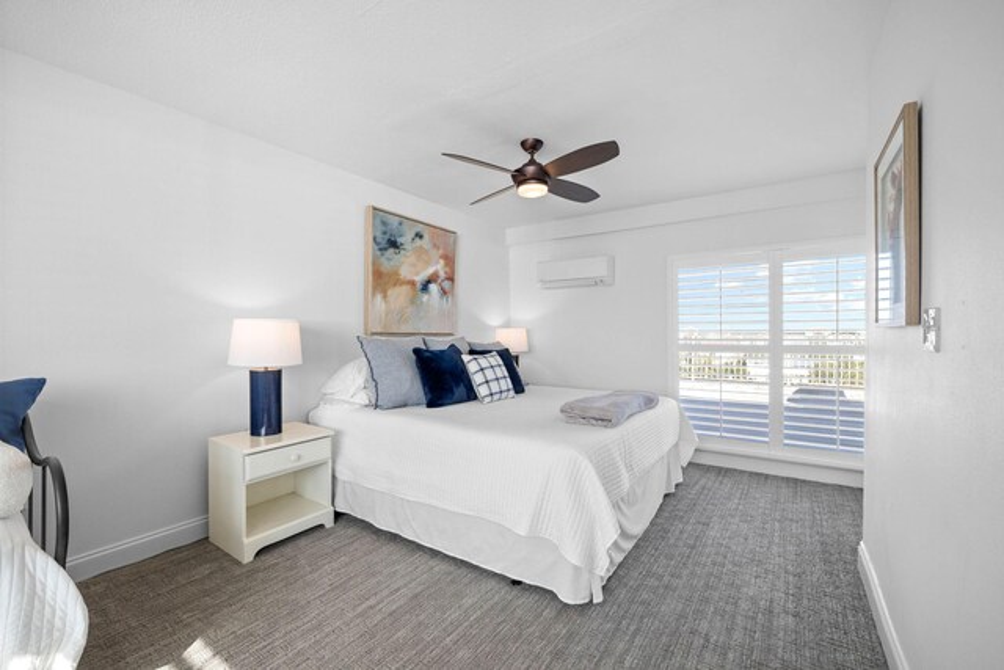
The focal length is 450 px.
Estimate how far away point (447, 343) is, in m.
3.741
